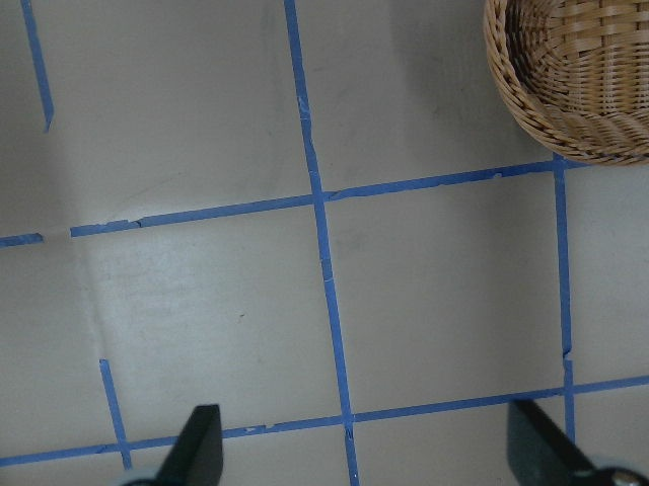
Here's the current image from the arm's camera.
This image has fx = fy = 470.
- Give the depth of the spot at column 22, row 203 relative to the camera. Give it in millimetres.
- The camera is 463 mm from the spot at column 22, row 203.
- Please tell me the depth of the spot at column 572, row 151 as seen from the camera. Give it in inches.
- 15.3 in, roughly.
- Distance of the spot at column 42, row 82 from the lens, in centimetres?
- Depth: 44.3 cm.
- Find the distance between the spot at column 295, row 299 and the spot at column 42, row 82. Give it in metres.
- It's about 0.318 m.
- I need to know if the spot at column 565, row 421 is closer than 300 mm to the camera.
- no
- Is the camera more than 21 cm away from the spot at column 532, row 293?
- yes
